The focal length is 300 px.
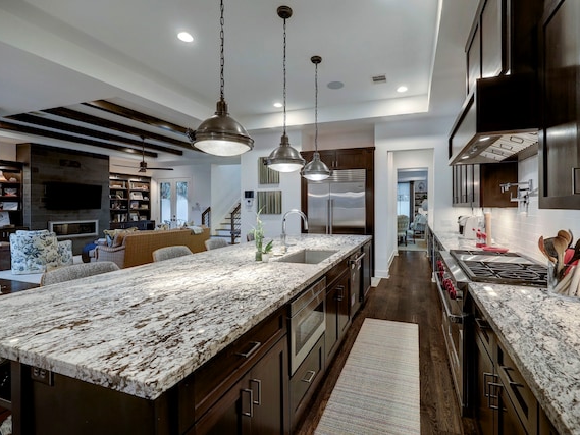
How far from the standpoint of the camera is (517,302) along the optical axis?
133 cm

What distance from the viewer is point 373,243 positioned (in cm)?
557

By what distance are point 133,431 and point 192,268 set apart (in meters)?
1.37

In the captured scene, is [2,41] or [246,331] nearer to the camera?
[246,331]

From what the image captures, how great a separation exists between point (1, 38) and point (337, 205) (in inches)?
187

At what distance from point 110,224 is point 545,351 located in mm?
11720

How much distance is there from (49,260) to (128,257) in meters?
2.05

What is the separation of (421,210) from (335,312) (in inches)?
349

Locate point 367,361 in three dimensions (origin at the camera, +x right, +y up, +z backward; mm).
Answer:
(669, -1232, -2559)

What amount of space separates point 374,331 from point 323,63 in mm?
3222

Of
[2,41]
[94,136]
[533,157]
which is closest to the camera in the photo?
[533,157]

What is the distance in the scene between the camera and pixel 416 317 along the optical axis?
3.52 m

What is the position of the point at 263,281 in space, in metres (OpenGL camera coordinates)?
(-0.15, -0.37, -1.73)

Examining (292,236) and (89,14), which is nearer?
(89,14)

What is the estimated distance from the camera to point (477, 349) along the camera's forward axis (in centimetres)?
156

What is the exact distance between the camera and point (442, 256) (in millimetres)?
2749

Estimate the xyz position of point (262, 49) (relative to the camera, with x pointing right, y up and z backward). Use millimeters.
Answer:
(-308, 1932, -3493)

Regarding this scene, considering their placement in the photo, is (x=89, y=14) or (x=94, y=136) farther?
(x=94, y=136)

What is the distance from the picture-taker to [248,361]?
1.17m

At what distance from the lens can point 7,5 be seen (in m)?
2.82

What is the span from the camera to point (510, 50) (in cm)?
146

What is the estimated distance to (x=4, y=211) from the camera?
783 cm

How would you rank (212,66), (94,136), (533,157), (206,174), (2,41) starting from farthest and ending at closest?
(206,174) → (94,136) → (212,66) → (2,41) → (533,157)
